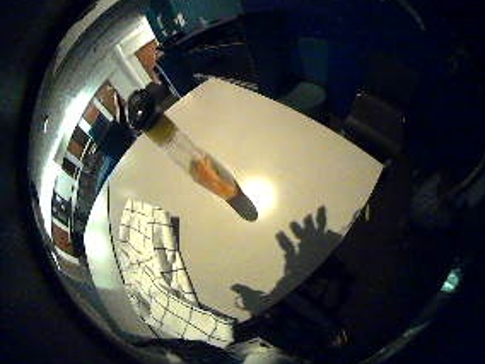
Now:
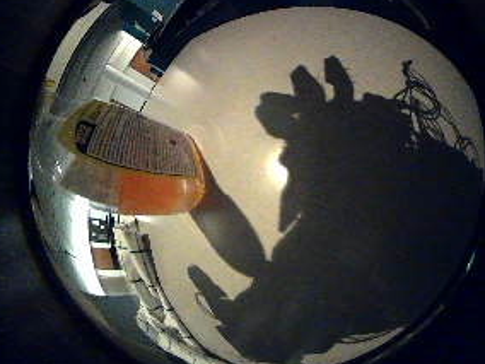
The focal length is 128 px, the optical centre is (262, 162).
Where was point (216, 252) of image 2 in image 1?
[238, 214]
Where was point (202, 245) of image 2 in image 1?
[231, 212]
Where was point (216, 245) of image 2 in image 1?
[238, 211]
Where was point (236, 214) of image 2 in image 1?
[248, 200]
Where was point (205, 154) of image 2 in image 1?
[236, 179]
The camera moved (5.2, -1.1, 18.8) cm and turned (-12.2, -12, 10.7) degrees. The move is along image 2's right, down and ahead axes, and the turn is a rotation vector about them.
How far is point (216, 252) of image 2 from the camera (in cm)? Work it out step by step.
In image 1: (238, 214)
Lens distortion: too large to triangulate
Depth by eye ≈ 7.5 cm
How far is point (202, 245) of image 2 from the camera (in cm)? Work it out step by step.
In image 1: (231, 212)
Lens distortion: too large to triangulate
Depth by eye ≈ 8.2 cm
